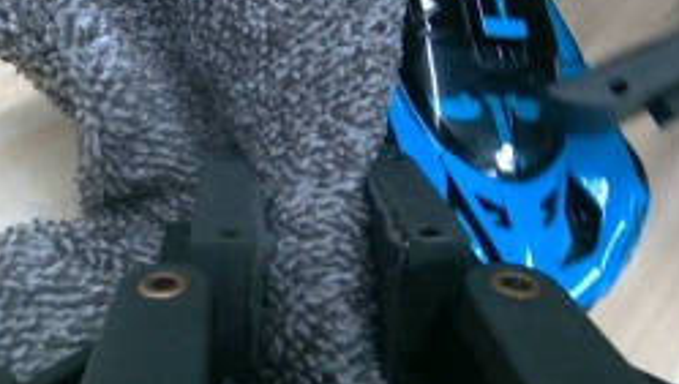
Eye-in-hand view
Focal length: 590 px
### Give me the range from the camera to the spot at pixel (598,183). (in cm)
14.1 cm

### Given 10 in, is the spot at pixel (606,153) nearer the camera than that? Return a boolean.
true

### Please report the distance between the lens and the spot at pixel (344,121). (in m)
0.079 m

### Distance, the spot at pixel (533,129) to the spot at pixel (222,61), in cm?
8.3 cm

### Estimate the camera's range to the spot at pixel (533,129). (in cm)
14.0 cm

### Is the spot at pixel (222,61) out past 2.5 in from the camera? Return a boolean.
true

